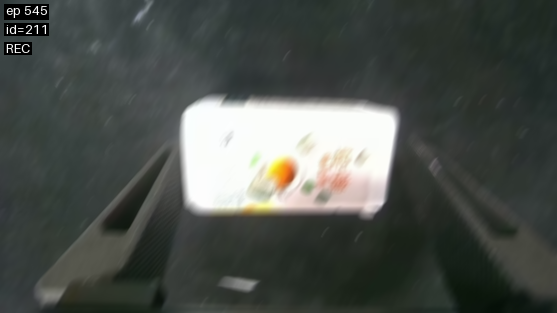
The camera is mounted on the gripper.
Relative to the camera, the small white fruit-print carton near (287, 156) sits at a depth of 10.3 centimetres.
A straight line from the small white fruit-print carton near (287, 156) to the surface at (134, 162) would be 8.2 centimetres long.
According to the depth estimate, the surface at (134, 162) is 13.9 centimetres from the camera.
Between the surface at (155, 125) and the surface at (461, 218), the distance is 12.9 centimetres.
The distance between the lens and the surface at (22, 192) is 13.7 centimetres.
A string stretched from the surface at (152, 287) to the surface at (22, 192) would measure 12.4 centimetres.
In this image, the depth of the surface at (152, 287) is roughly 6.1 centimetres.
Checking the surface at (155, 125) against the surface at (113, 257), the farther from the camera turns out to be the surface at (155, 125).
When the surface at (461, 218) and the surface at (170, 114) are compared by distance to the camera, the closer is the surface at (461, 218).
